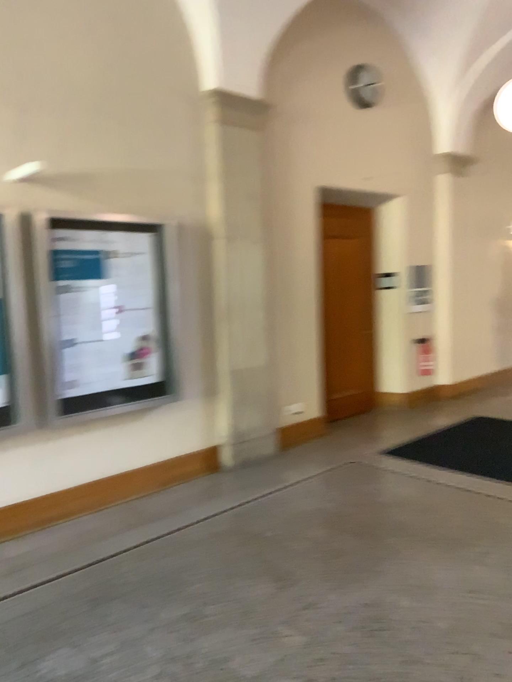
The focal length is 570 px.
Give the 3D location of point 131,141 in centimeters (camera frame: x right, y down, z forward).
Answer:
(-98, -152, 452)

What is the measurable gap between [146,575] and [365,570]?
1.25 metres

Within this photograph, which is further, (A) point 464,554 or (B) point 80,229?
(B) point 80,229

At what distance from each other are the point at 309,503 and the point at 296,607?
4.53 ft

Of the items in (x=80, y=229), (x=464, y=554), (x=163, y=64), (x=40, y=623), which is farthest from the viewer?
(x=163, y=64)

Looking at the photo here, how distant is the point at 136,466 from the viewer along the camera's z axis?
15.2 ft

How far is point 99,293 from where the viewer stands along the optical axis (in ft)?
14.1

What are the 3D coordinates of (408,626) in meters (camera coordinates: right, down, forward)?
(0.73, 1.40, 2.72)

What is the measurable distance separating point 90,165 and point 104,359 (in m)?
1.46

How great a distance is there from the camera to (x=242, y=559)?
11.2 ft

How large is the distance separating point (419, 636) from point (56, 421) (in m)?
2.74

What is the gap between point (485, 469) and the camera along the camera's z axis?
4777mm

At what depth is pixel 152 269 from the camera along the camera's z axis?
467 centimetres

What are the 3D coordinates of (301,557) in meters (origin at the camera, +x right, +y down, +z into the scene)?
(0.28, 1.34, 3.43)

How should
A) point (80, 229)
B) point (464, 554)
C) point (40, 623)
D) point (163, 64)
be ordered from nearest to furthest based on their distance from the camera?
point (40, 623), point (464, 554), point (80, 229), point (163, 64)

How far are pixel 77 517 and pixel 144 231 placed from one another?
2247 mm

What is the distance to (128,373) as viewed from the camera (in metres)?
4.49

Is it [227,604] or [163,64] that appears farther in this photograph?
[163,64]

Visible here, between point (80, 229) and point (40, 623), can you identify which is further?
point (80, 229)

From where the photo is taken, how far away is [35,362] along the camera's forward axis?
3.96m

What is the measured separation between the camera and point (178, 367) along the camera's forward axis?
4910mm

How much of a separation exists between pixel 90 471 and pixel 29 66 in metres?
2.93

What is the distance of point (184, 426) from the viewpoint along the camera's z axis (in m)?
4.99
